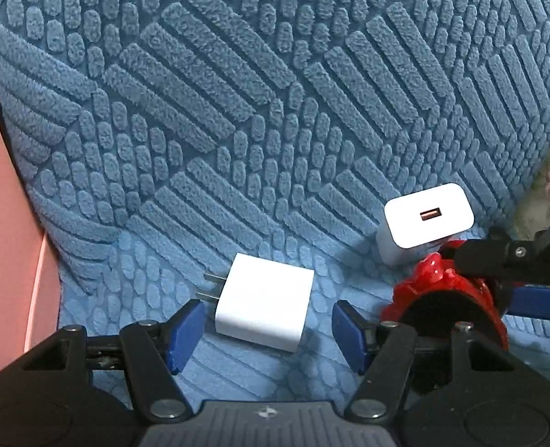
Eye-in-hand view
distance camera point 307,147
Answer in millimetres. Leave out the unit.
174

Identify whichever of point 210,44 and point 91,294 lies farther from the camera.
point 91,294

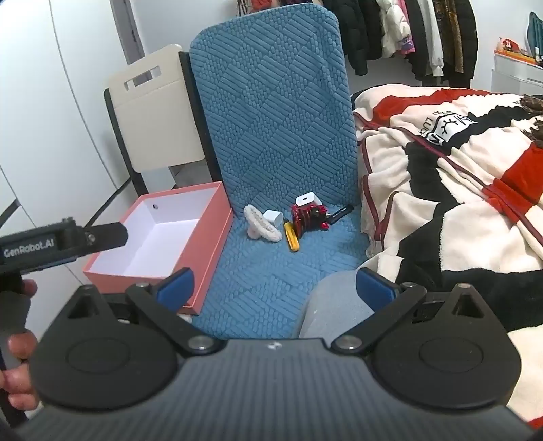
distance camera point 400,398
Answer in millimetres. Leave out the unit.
34

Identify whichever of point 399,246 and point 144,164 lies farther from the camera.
point 144,164

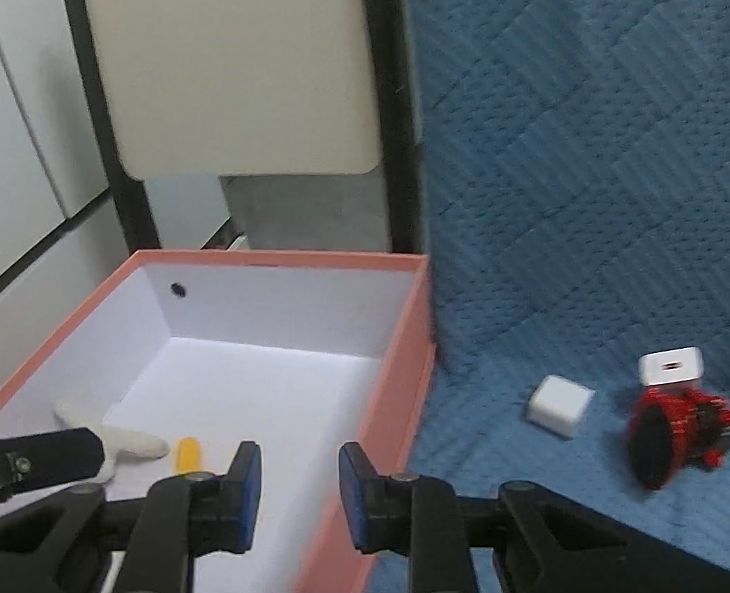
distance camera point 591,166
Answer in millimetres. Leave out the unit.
355

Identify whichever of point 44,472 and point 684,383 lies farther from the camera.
point 684,383

